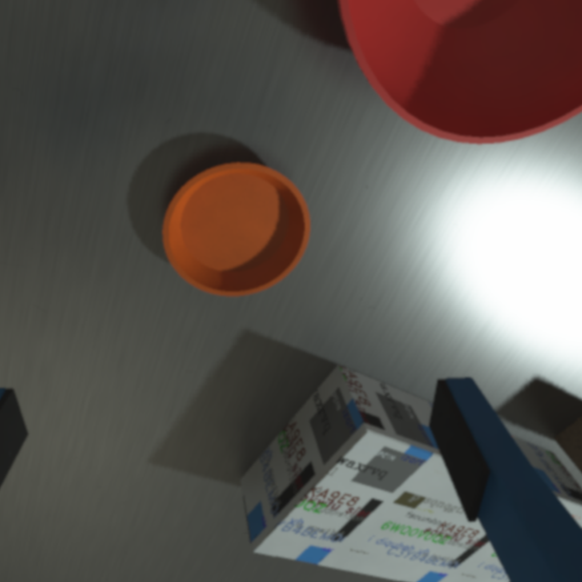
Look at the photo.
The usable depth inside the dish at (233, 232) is 1 cm.
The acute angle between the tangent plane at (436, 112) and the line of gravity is 32 deg.
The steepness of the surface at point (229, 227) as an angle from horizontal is 0 deg.
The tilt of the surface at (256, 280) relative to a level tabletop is 59 deg.
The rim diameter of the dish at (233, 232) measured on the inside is 6 cm.
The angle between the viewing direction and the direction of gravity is 36 deg.
